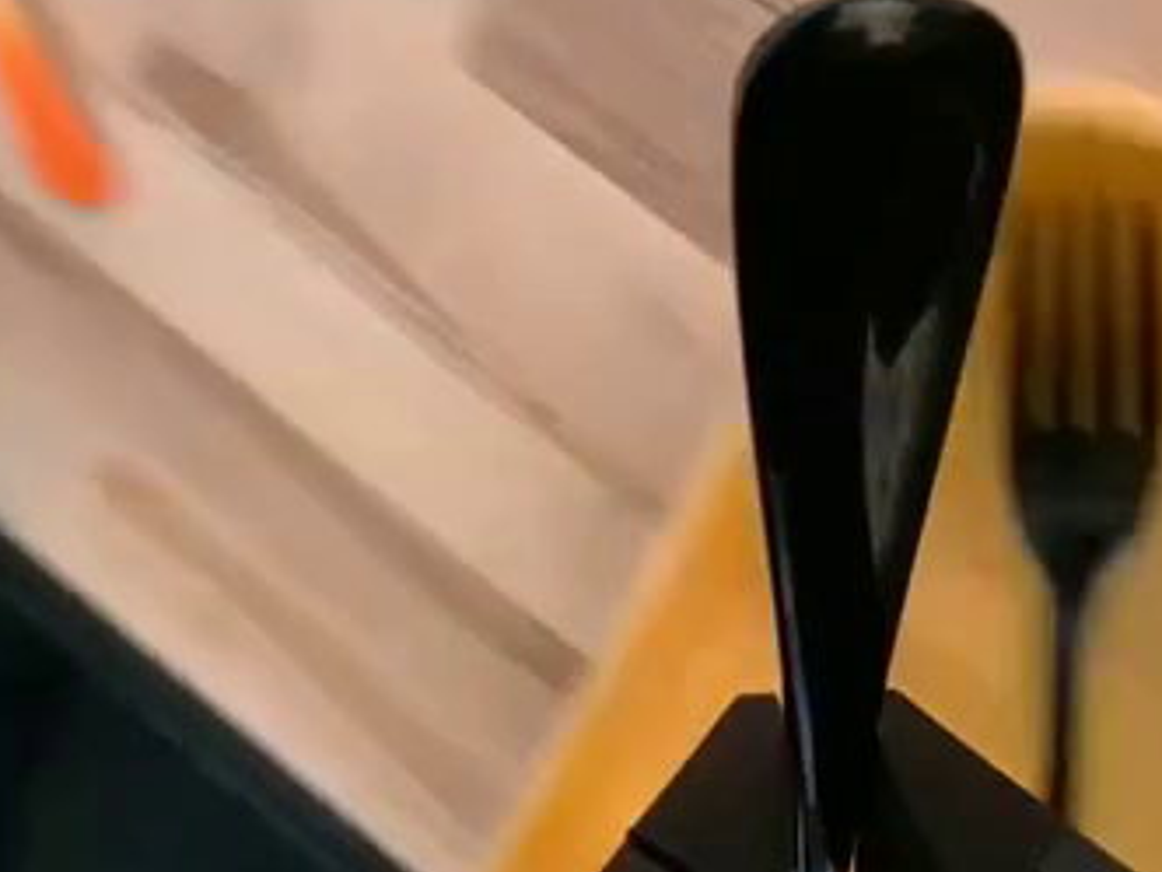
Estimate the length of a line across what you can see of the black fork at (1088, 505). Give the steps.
Physical size ~ 1.9 cm
Endpoints: (1015, 504), (1145, 506)
Size in the image = sqrt((1145 - 1015)**2 + (506 - 504)**2) = 130 px
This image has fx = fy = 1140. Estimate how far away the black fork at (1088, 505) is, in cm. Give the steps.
Distance from the camera = focal length * physical size / size in the image = 1140 * 1.9 / 130 = 16.7 cm
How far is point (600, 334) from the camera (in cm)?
20.7
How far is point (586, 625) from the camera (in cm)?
23.8
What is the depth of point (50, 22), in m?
0.229
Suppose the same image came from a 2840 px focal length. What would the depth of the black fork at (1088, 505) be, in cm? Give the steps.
Distance from the camera = focal length * physical size / size in the image = 2840 * 1.9 / 130 = 41.5 cm
